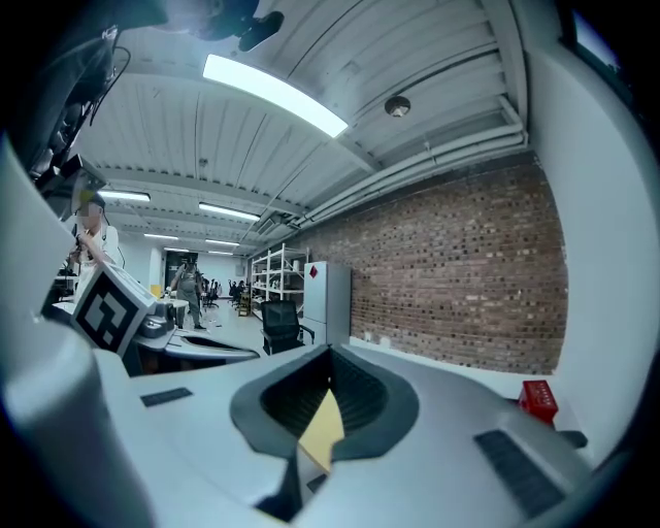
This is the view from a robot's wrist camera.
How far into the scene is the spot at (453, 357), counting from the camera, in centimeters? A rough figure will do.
The spot at (453, 357) sits about 124 centimeters away.
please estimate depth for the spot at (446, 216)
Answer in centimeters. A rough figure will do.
Close to 143 centimeters.
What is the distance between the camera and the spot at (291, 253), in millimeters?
Maybe 3136 millimeters.
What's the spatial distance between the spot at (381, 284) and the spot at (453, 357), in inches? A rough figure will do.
roughly 48 inches
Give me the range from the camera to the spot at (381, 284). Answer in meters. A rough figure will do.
I'd say 2.01 meters.
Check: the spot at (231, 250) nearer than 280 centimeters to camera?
No
